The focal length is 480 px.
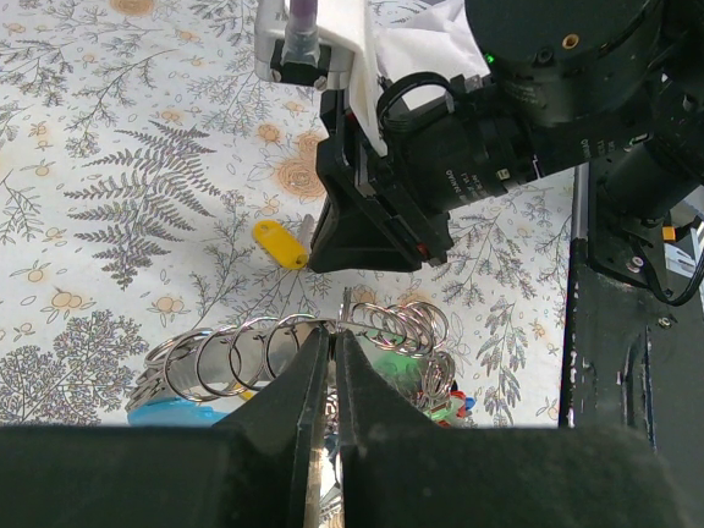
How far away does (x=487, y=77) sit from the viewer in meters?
0.23

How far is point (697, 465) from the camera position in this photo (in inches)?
12.59

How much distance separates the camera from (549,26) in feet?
0.45

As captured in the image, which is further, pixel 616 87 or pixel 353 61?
pixel 353 61

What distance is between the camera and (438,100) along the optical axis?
236 millimetres

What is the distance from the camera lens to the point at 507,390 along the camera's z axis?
32.1 cm

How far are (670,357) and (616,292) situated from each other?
62 mm

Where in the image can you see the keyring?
(280, 226)

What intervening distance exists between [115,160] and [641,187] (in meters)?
0.43

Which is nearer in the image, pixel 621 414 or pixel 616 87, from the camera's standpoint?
pixel 616 87

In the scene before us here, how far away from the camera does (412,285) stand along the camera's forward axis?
1.153ft

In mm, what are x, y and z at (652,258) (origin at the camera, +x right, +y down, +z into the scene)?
(263, -5, 419)

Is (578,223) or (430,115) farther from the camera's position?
(578,223)

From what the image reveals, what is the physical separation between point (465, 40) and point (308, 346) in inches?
17.19

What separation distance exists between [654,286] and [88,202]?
44.5 cm

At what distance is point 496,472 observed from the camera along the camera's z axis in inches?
1.27

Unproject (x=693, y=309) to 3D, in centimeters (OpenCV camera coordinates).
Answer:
(28.8, 3.9, 40.2)

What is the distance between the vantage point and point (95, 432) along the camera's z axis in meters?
0.03
